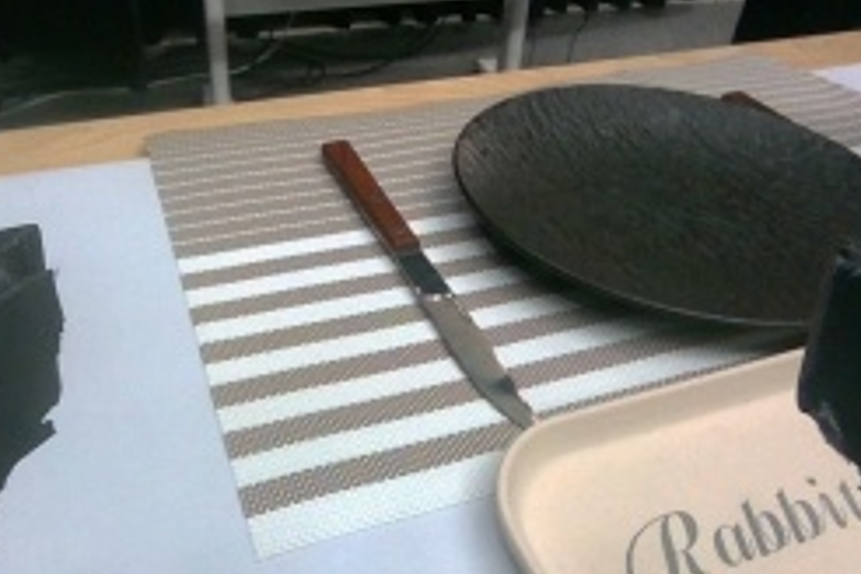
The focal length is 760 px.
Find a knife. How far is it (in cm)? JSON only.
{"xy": [463, 337], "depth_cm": 28.7}
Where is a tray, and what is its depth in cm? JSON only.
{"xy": [684, 481], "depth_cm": 23.3}
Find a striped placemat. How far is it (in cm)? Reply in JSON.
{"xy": [365, 439], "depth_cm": 24.9}
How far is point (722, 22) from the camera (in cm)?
249.7
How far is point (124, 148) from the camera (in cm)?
43.4
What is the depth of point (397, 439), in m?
0.25
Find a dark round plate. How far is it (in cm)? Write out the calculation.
Position in the image: (684, 204)
Opposite edges: (457, 158), (852, 237)
Apparent size = √((852 - 457)² + (237 - 158)²) = 403 px
Actual size ≈ 17.7 cm
Depth = focal length × actual size / apparent size = 760 × 17.7 / 403 = 33.4 cm
